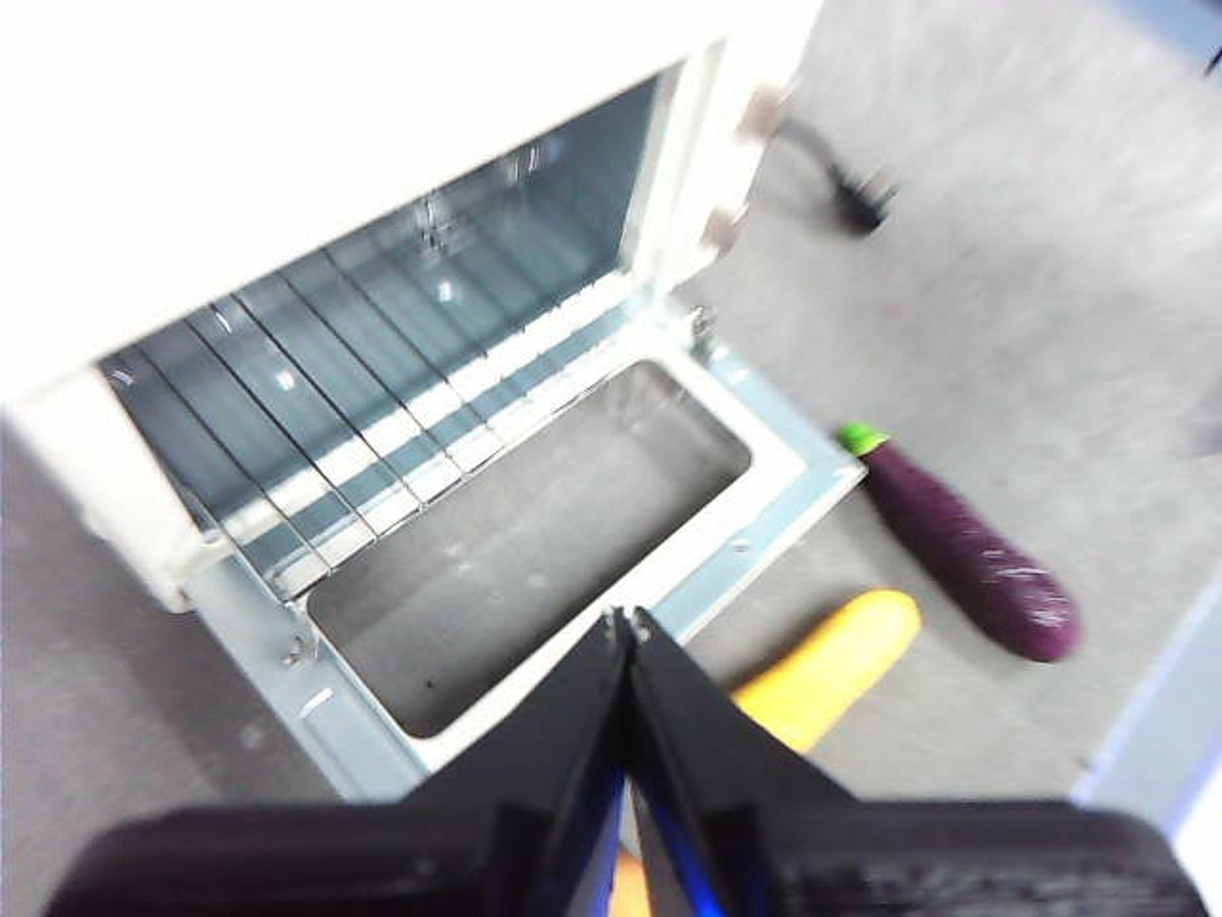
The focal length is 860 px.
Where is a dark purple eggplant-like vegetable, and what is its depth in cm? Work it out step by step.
Position in the image: (1007, 593)
Edge pixels: (842, 428), (1067, 653)
Span in the image = √((1067 - 842)² + (653 - 428)²) = 318 px
Real span ≈ 16.5 cm
Depth = focal length · real span / span in the image = 860 · 16.5 / 318 = 44.6 cm
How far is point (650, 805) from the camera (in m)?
0.100
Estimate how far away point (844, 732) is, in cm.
43.3
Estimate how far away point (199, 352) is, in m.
0.446
